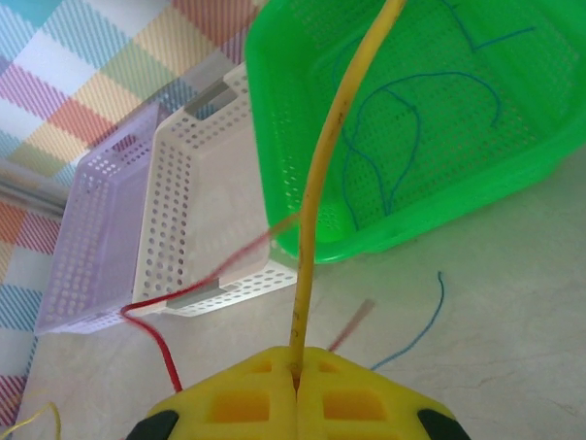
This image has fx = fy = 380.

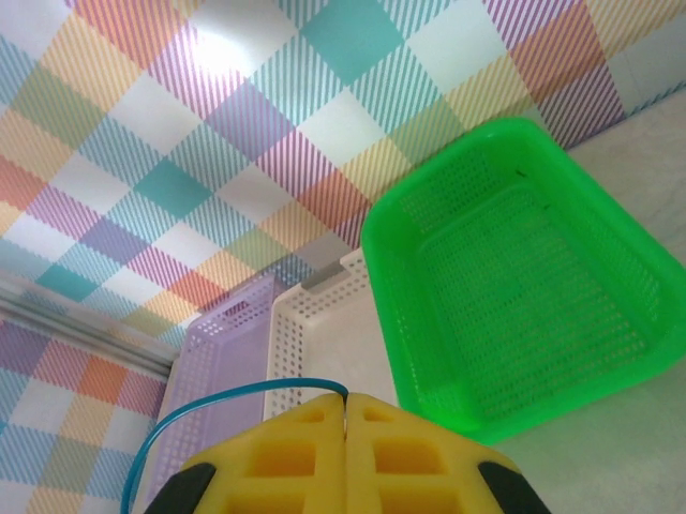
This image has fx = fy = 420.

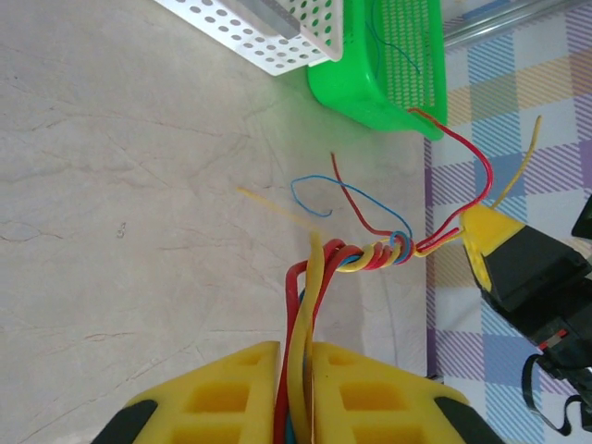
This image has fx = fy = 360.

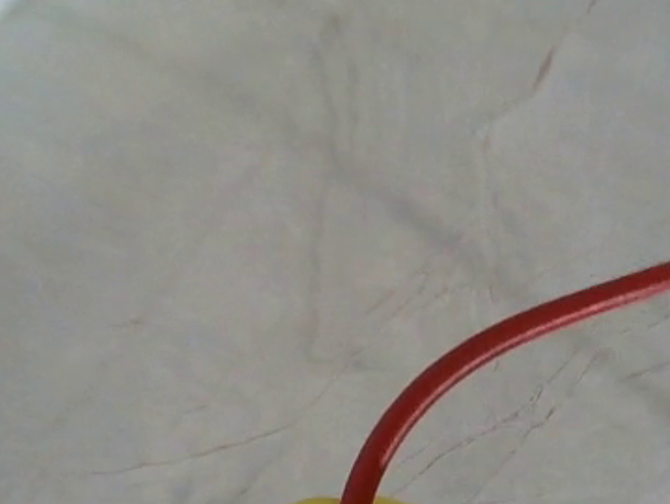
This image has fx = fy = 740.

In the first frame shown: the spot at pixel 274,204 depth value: 34.2 centimetres.
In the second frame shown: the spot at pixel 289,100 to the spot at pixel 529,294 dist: 38.0 centimetres.
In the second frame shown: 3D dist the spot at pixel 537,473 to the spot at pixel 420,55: 46.8 centimetres.
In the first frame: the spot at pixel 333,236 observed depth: 37.1 centimetres.
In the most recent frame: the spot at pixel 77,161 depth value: 20.2 centimetres.
